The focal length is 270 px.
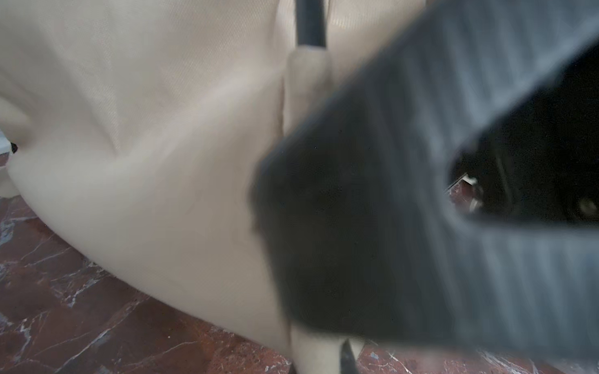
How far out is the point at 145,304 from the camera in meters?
0.283

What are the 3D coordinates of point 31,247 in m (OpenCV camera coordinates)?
(-0.275, 0.059, 0.309)

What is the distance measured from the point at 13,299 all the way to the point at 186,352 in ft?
0.547

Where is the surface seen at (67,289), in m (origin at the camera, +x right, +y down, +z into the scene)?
(-0.223, 0.094, 0.285)

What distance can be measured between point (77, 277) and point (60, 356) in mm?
70

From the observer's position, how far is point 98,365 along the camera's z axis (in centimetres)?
24.7

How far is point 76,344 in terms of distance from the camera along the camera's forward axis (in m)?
0.256

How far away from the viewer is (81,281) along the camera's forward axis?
291mm

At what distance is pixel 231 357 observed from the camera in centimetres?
25.7

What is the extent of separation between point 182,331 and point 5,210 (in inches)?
9.64

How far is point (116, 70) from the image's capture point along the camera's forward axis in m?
0.146

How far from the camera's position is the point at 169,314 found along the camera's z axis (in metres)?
0.278

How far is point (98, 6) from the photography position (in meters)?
0.142

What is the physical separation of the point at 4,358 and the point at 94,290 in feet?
0.231

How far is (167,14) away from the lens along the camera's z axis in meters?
0.129

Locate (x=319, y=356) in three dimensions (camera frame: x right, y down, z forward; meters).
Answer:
(0.005, 0.041, 0.069)
